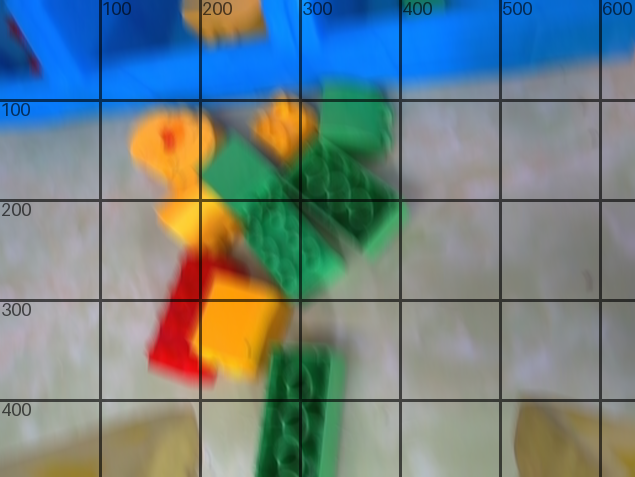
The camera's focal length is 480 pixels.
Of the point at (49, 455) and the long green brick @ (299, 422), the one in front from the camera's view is the point at (49, 455).
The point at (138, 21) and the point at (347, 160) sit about 19.5 centimetres from each other.
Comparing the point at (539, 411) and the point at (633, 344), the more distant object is the point at (633, 344).
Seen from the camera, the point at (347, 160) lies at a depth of 24.8 centimetres.
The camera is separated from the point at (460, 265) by 23.2 centimetres.
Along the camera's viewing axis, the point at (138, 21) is 33.4 centimetres out.
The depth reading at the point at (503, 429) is 20.2 centimetres.
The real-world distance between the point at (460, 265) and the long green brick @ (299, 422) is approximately 10.7 centimetres.
